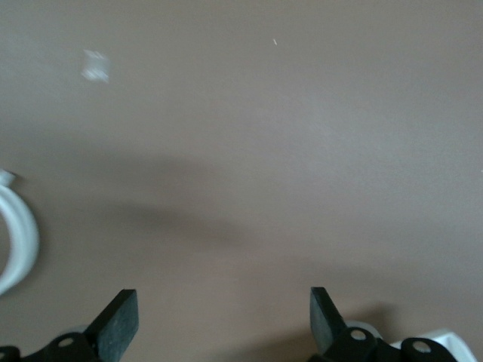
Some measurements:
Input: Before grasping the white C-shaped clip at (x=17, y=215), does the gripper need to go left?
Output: yes
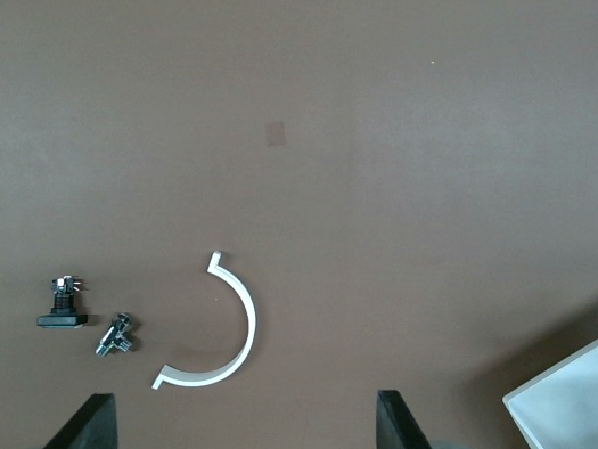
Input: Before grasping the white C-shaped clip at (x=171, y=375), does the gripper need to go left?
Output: yes
